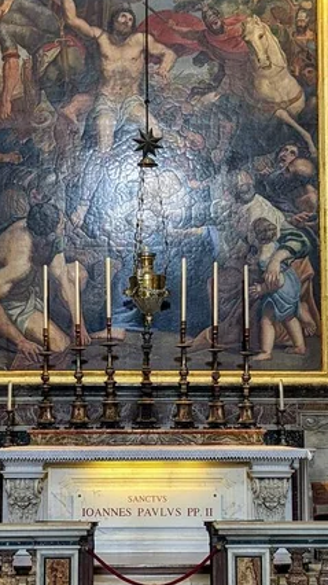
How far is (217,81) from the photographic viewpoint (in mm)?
14737

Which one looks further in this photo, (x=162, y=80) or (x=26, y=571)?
(x=162, y=80)

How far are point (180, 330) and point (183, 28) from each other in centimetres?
357

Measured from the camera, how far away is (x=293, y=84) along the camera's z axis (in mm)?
14711

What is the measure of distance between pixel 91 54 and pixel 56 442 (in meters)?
4.86

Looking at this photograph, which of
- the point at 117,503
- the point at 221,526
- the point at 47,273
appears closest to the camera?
the point at 221,526

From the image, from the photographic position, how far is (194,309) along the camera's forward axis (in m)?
14.3

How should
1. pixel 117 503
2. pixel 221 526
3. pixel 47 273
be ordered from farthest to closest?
pixel 47 273, pixel 117 503, pixel 221 526

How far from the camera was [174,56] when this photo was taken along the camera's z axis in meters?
14.7

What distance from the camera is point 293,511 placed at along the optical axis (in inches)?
529

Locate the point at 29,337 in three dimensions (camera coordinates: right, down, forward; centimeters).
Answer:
(-145, 48, 1419)

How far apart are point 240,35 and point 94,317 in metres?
3.60

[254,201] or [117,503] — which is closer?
[117,503]

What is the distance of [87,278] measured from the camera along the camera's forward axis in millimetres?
14332

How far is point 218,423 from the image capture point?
1257 centimetres

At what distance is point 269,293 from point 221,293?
523 mm

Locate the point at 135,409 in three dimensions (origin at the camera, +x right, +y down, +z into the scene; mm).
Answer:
(-307, 1248, 14045)

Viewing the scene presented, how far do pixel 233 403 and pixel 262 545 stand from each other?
182 inches

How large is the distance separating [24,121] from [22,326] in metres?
2.28

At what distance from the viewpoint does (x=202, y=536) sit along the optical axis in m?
11.5

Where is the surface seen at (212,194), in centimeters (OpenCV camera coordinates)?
(53, -108, 1456)

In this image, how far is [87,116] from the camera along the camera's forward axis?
14.6 metres

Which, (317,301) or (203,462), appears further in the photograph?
(317,301)
